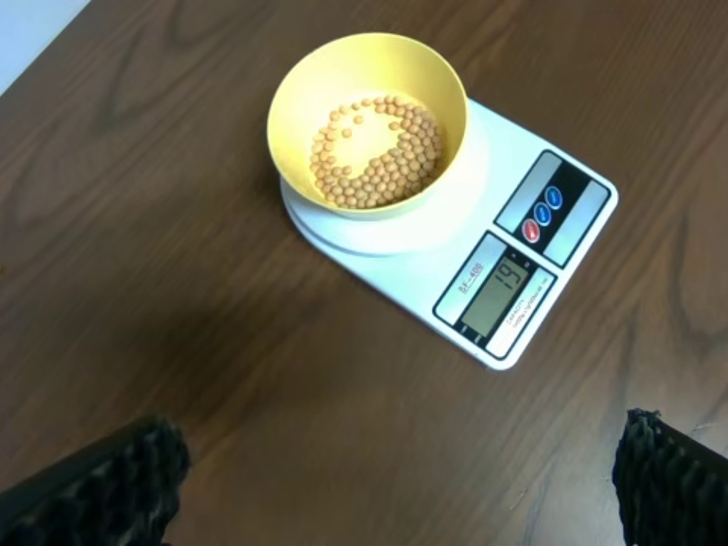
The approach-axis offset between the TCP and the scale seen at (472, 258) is 0.223 meters.
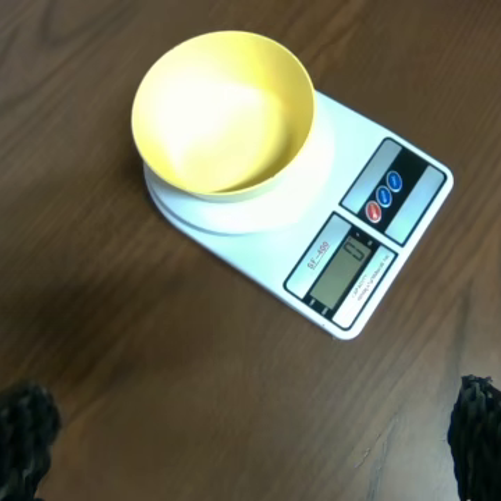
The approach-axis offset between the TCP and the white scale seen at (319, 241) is 0.221 meters.
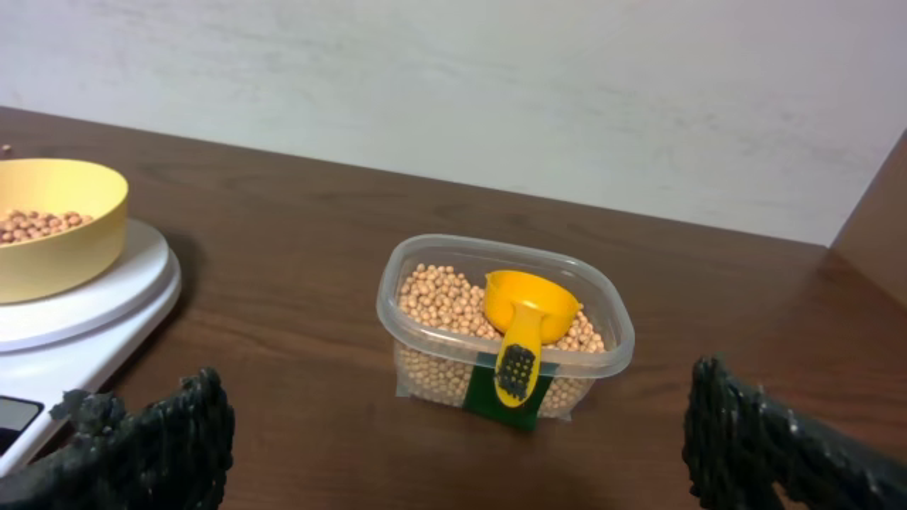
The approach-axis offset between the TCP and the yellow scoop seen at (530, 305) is 0.205 meters.
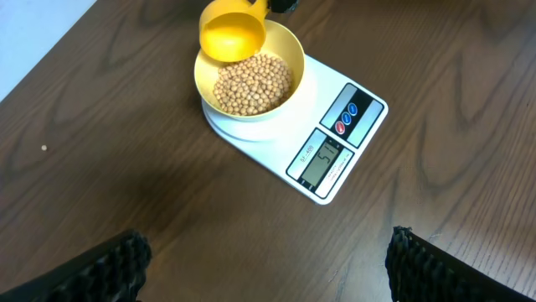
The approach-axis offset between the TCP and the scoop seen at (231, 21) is 0.219 meters.
